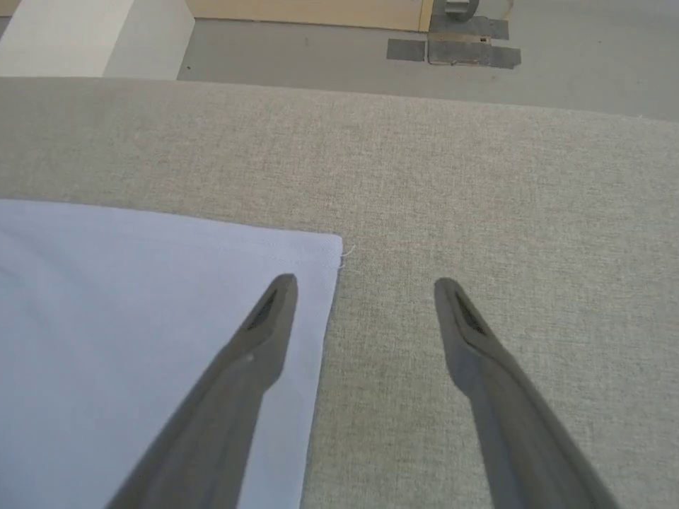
### The point at 368,279 or the white block at 85,35: which one is nearer the camera?
The point at 368,279.

### The hem at 318,248 or the point at 424,56: which one is nearer the camera?
The hem at 318,248.

### The point at 634,355 or the point at 92,57: which one is nearer the camera?
The point at 634,355.

### The point at 477,155 or the point at 337,25: which one is nearer the camera?
The point at 477,155.

### how far away is the point at 536,266 from the camera in this shot
179 mm.

### Between the white block at 85,35 and the point at 536,266, what's the distance?
725 mm.

### Could you work out the distance between the hem at 318,248 and the point at 337,25?
670 mm.

